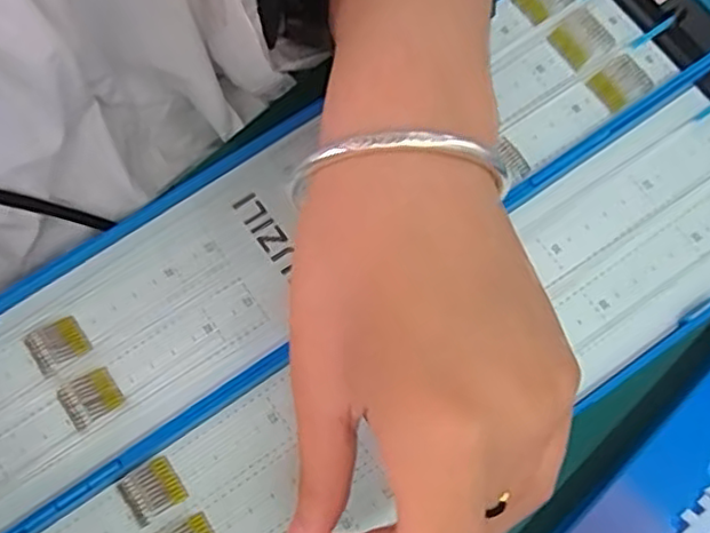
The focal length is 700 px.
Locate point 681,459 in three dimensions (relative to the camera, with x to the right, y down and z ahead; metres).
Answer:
(0.119, 0.072, 0.249)

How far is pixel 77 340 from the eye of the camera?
284 mm

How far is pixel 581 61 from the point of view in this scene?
0.340 meters

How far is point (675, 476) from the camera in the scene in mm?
247

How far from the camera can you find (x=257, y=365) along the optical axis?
0.282 meters

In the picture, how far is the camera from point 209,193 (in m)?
0.314

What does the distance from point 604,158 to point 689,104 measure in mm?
51

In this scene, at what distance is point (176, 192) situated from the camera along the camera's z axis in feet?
1.051

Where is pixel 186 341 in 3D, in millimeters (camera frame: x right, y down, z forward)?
(-70, 33, 287)

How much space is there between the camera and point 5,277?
335mm

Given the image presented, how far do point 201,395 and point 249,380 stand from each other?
20 mm

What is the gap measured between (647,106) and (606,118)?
0.019m

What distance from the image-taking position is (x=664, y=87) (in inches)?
13.28

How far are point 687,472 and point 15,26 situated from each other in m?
0.270

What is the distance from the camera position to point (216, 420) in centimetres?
27.4

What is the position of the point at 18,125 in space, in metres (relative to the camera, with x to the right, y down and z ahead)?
(-0.120, -0.048, 0.257)

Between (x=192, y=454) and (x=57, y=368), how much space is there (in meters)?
0.066
